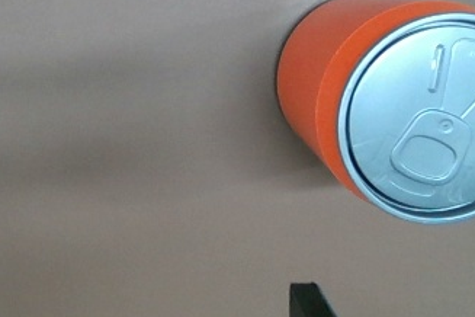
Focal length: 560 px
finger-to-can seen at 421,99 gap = 13.2 inches
